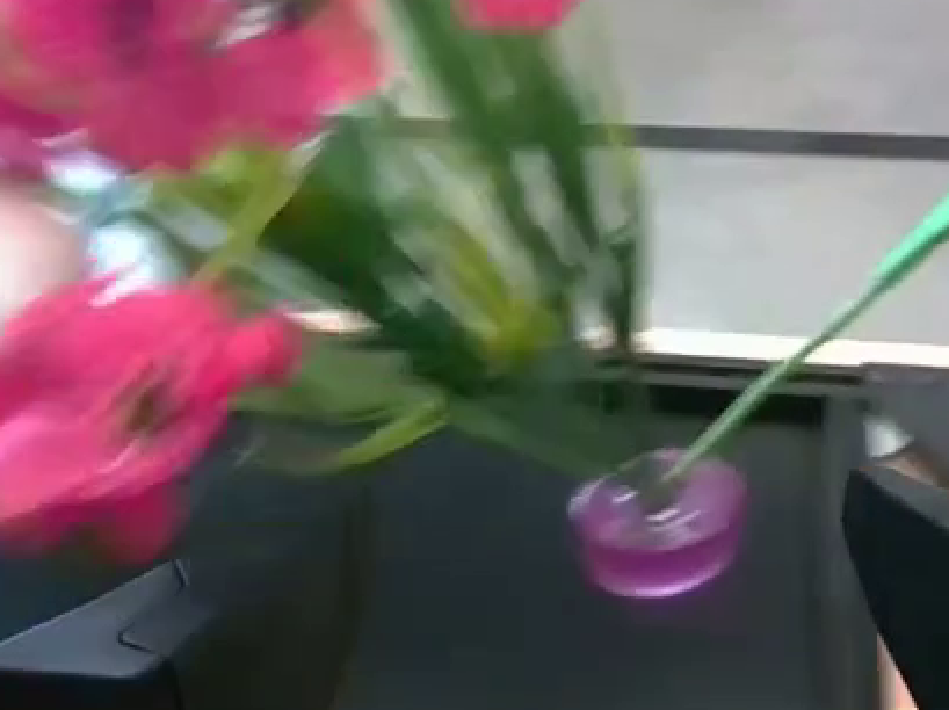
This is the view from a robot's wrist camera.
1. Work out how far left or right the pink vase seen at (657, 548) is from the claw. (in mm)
Right by 32 mm
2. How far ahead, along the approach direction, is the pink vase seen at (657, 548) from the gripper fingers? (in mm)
180 mm
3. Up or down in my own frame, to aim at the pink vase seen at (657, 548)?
Down
